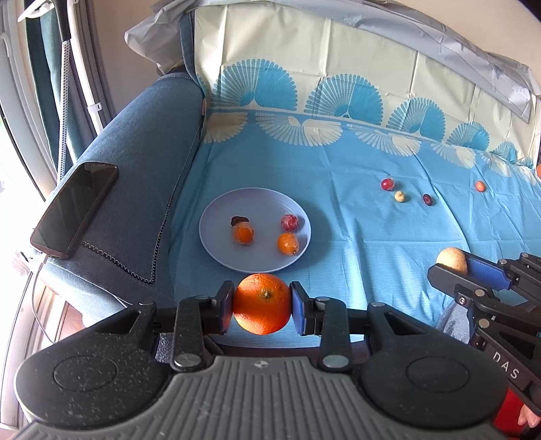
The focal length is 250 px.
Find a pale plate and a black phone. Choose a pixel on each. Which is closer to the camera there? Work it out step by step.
Pale plate: at (216, 216), depth ≈ 46.9 cm
Black phone: at (74, 208), depth ≈ 26.3 cm
Compare the depths: 26.3 < 46.9
Closer: black phone
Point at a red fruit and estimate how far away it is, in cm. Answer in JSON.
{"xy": [290, 222], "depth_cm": 45.5}
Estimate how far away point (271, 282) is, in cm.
14.3
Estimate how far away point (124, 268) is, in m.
0.283
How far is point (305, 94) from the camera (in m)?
0.701
